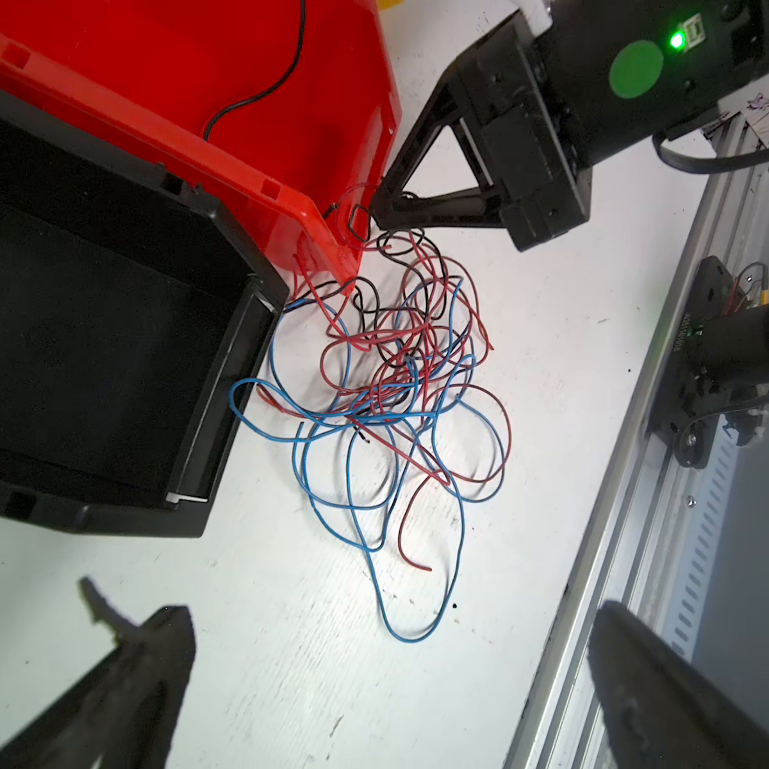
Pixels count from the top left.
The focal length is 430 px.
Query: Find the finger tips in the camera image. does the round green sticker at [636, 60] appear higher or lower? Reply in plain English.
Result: In the camera image, the round green sticker at [636, 60] appears higher than the finger tips.
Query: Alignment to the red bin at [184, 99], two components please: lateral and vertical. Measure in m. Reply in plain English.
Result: Needs 0.117 metres to the left and 0.110 metres up to point at the red bin at [184, 99].
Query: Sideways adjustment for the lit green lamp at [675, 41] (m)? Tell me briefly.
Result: Probably 0.093 metres to the right.
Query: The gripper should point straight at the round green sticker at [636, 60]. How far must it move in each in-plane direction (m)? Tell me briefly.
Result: 0.084 metres to the right and 0.113 metres up, roughly.
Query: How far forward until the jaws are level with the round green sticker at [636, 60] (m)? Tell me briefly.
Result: 0.117 metres ahead.
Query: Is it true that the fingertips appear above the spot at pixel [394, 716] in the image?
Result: Yes.
